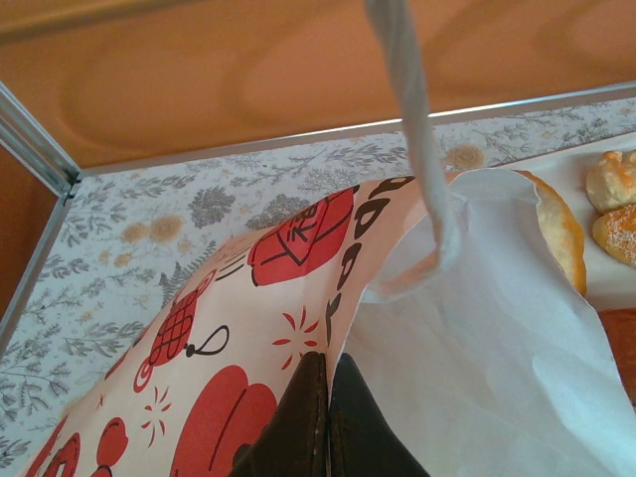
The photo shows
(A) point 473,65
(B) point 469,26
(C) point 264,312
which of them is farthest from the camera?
(A) point 473,65

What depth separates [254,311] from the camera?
156mm

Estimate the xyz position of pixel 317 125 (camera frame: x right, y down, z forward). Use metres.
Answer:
(-0.001, -0.153, 0.532)

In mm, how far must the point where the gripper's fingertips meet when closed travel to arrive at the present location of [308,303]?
48

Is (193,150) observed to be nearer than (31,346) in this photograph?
No

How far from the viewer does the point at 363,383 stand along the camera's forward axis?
0.074 metres

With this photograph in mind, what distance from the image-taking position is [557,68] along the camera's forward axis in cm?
47.0

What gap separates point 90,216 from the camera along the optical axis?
490mm

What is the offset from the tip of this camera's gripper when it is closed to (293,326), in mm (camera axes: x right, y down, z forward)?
(-11, -1, 45)

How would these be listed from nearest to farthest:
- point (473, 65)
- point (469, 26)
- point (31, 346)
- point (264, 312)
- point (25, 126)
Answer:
point (264, 312), point (31, 346), point (469, 26), point (473, 65), point (25, 126)

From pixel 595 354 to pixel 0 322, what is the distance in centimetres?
54.8

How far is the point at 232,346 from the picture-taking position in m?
0.152

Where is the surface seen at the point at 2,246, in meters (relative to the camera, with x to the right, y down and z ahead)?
(-0.397, 0.012, 0.482)

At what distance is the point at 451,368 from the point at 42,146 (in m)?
0.602

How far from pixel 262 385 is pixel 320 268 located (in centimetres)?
4.6

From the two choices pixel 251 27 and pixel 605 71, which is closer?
pixel 251 27

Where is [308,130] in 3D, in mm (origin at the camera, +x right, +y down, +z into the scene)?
(-14, -148, 539)

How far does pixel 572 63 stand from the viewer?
0.465 meters

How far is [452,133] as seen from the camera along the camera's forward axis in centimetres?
46.5

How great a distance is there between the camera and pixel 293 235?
0.545 feet

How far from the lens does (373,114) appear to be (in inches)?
20.48

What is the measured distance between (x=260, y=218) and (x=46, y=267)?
0.262m

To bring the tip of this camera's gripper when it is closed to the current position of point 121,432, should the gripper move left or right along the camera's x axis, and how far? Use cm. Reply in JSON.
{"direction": "left", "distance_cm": 8.7}

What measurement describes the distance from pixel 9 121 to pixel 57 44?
13.7 centimetres

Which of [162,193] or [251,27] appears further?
[162,193]

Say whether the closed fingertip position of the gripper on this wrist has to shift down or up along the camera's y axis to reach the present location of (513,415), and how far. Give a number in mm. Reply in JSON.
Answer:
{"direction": "down", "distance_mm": 38}

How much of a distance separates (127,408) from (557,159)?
17.48 inches
